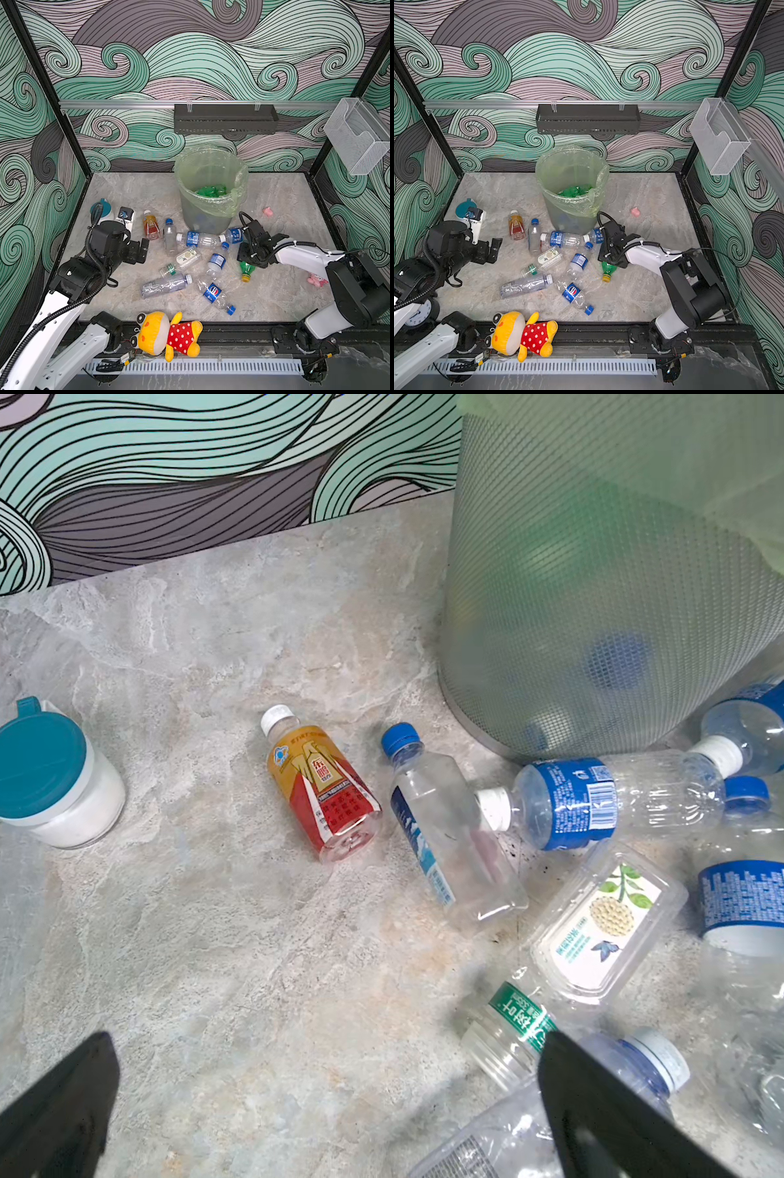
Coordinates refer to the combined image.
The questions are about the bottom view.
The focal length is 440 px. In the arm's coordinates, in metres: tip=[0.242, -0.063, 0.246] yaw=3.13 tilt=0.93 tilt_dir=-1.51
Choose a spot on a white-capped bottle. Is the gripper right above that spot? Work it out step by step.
White-capped bottle: at (592, 800)
Where the gripper would land: (357, 1040)
Gap right in the image ≈ 0.168 m
Gap up in the image ≈ 0.136 m
Image right, in the arm's axes = (cos(yaw), sin(yaw)) = (cos(3.13), sin(3.13)) = (-1.000, 0.012)
Image up, in the arm's axes = (-sin(yaw), cos(yaw)) = (-0.012, -1.000)
Move = gap right × image right + gap up × image up = 0.168 × (-1.000, 0.012) + 0.136 × (-0.012, -1.000) = (-0.170, -0.134) m
Target = tip + move = (0.242, -0.063) + (-0.170, -0.134) = (0.072, -0.197) m
Length of the move = √((-0.170)² + (-0.134)²) = 0.216 m
Lined up (within 0.02 m)? 0.216 ≥ 0.02, so no
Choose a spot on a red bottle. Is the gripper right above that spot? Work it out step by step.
Red bottle: at (324, 795)
Where the gripper would land: (357, 1040)
Gap right in the image ≈ -0.017 m
Gap up in the image ≈ 0.151 m
Image right, in the arm's axes = (cos(yaw), sin(yaw)) = (cos(3.13), sin(3.13)) = (-1.000, 0.012)
Image up, in the arm's axes = (-sin(yaw), cos(yaw)) = (-0.012, -1.000)
Move = gap right × image right + gap up × image up = -0.017 × (-1.000, 0.012) + 0.151 × (-0.012, -1.000) = (0.015, -0.151) m
Target = tip + move = (0.242, -0.063) + (0.015, -0.151) = (0.257, -0.214) m
Length of the move = √(0.015² + (-0.151)²) = 0.152 m
Lined up (within 0.02 m)? 0.152 ≥ 0.02, so no
